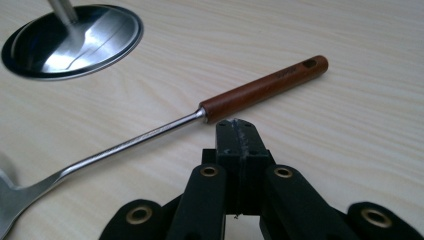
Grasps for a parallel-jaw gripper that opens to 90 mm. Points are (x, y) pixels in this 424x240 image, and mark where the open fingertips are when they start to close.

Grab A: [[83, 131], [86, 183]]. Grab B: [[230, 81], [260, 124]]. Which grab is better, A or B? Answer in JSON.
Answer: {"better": "B", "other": "off_balance"}

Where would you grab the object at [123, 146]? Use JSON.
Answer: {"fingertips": [[192, 102], [212, 136]]}

